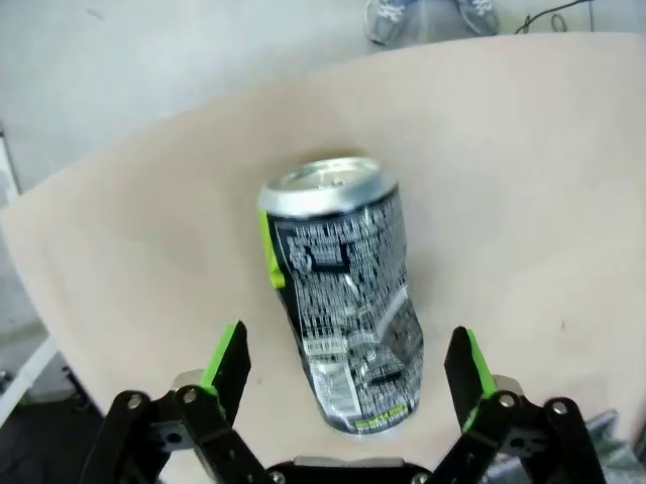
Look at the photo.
The can at pixel (343, 314) lies at roughly 128 millimeters from the camera.
Along the camera's viewing axis, point (416, 349) is 151 millimeters out.
Point (444, 202) lies at roughly 165 millimeters from the camera.
The depth at point (193, 82) is 925 millimeters.
From where the picture was taken, point (580, 186) is about 162 millimeters away.
